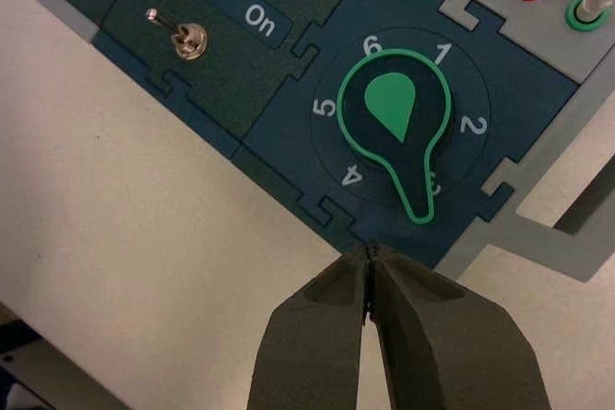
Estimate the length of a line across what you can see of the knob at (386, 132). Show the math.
Physical span ~ 3.6 cm
Edges: (338, 124), (438, 141)
Span in pixels = sqrt((438 - 338)**2 + (141 - 124)**2) = 101 px
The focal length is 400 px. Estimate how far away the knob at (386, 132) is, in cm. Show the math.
Depth = focal length * physical span / span in pixels = 400 * 3.6 / 101 = 14.3 cm
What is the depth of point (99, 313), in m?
0.305
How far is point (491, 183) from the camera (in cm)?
15.3
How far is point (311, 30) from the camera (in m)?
0.169
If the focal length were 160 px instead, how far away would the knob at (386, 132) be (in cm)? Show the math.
Depth = focal length * physical span / span in pixels = 160 * 3.6 / 101 = 5.7 cm
